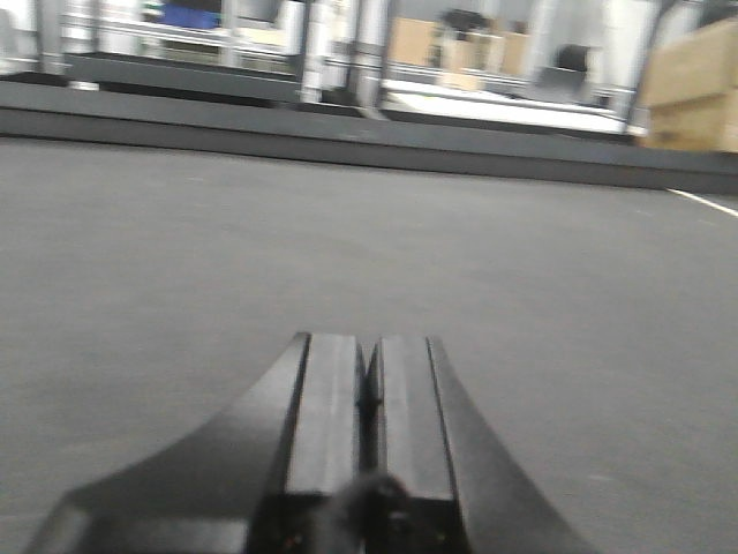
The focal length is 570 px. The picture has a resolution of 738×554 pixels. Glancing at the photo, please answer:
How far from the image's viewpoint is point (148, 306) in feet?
1.433

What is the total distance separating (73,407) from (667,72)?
4.442ft

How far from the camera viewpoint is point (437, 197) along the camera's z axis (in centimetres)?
84.5

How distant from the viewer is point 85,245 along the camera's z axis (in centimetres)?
52.8

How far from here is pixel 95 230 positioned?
0.564 meters

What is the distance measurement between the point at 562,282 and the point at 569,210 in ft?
1.042

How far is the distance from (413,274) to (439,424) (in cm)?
47.9

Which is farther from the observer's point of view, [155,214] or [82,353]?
[155,214]

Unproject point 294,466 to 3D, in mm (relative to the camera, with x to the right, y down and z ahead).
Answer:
(-8, 30, 79)

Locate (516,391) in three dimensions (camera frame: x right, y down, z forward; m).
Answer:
(0.110, 0.096, 0.392)

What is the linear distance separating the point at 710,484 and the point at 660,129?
114.8 centimetres

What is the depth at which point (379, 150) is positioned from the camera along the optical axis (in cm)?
97.4

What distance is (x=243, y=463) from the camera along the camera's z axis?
0.074 metres

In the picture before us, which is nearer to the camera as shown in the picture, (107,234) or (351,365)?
(351,365)

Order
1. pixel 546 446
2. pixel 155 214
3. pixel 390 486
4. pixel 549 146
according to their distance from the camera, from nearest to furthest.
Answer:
pixel 390 486
pixel 546 446
pixel 155 214
pixel 549 146

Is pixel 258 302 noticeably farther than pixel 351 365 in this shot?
Yes

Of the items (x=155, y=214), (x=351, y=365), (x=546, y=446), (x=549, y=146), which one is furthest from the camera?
(x=549, y=146)

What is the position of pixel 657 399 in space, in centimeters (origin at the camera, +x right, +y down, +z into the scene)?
(21.6, 10.6, 40.9)

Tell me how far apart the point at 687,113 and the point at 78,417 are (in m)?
1.295

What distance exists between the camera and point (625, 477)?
0.326m

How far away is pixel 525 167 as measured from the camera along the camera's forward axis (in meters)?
1.048

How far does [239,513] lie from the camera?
62 mm

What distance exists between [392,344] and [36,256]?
1.556ft
